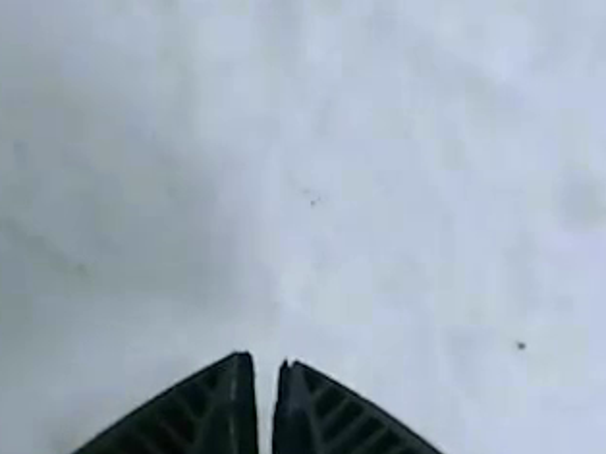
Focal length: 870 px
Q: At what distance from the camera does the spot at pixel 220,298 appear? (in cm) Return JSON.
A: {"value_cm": 14.2}
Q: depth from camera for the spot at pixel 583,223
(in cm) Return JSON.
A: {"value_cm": 13.7}
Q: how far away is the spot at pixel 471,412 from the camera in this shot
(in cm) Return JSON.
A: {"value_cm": 14.7}
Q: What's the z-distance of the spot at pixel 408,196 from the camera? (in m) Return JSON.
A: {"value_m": 0.137}
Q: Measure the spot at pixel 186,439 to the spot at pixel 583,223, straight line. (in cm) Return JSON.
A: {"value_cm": 7.1}
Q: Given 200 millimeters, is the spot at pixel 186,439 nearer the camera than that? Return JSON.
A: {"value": true}
